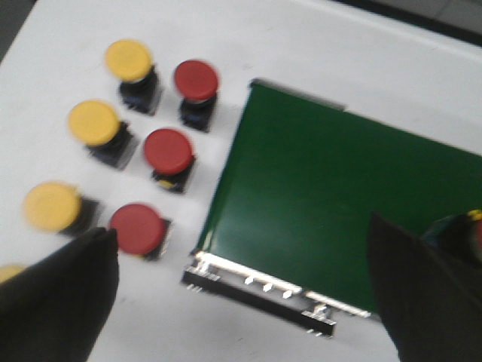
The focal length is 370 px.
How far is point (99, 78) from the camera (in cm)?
37.8
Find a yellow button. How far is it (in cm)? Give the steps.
Position in the image: (128, 56)
Edge pixels: (108, 49), (149, 70)
Span in the image = sqrt((149 - 108)^2 + (70 - 49)^2) = 46 px
Real span ≈ 3.7 cm
Depth = focal length * real span / span in the image = 370 * 3.7 / 46 = 29.8 cm
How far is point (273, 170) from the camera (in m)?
0.29
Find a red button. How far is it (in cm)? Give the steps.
Position in the image: (196, 81)
Edge pixels: (174, 79), (218, 79)
Span in the image = 218 - 174 = 44 px
Real span ≈ 3.5 cm
Depth = focal length * real span / span in the image = 370 * 3.5 / 44 = 29.4 cm
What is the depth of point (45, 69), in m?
0.38
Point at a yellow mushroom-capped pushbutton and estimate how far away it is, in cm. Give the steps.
Position in the image: (94, 122)
Edge pixels: (74, 107), (113, 136)
Span in the image = sqrt((113 - 74)^2 + (136 - 107)^2) = 49 px
Real span ≈ 3.9 cm
Depth = focal length * real span / span in the image = 370 * 3.9 / 49 = 29.4 cm
